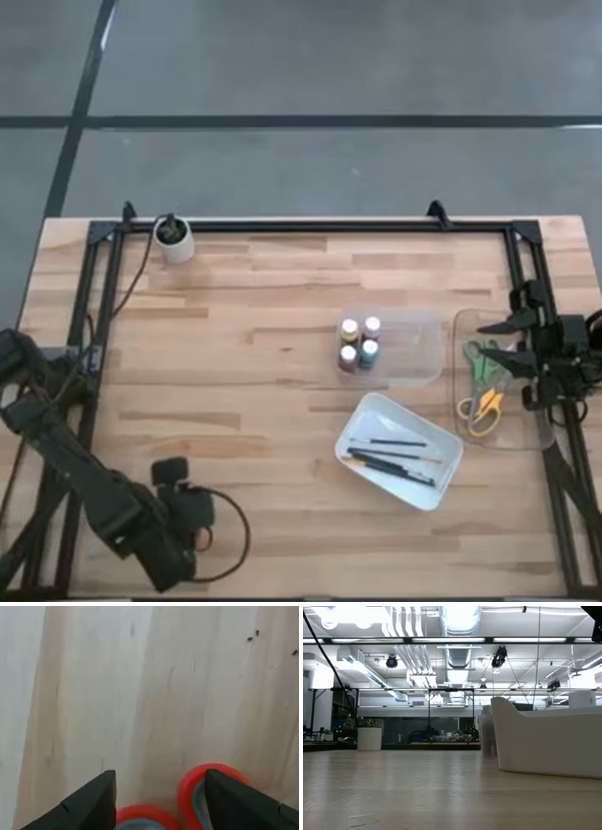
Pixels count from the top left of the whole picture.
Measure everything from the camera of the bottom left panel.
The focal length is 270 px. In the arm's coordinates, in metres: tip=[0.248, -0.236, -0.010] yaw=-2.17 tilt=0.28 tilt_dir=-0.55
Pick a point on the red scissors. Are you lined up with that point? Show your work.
Red scissors: at (190, 821)
Spot straight below the gripper: (161, 775)
Offset right in the image: about 0.012 m
Offset up in the image: about -0.019 m
Image right, in the arm's axes = (cos(yaw), sin(yaw)) = (cos(-2.17), sin(-2.17)) = (-0.564, -0.826)
Image up, in the arm's axes = (-sin(yaw), cos(yaw)) = (0.826, -0.564)
Move = offset right * image right + offset up * image up = 0.012 * (-0.564, -0.826) + (-0.019) * (0.826, -0.564) = (-0.022, 0.001) m
New position = tip + move = (0.248, -0.236) + (-0.022, 0.001) = (0.226, -0.235) m
Length of the move = sqrt((-0.022)^2 + 0.001^2) = 0.022 m
Lined up (within 0.02 m)? 0.022 >= 0.02, so no
